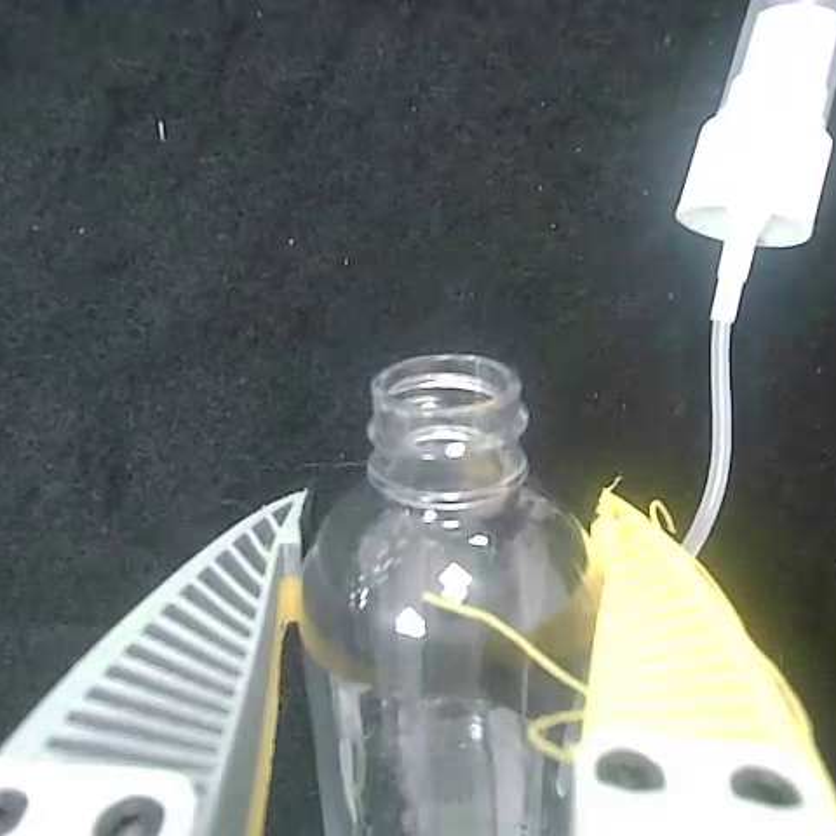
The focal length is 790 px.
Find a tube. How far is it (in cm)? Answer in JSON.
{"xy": [706, 518], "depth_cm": 15.8}
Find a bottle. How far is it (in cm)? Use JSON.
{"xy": [422, 701], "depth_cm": 10.6}
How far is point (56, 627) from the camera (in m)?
0.165
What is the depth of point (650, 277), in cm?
15.5
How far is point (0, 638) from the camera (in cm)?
16.6
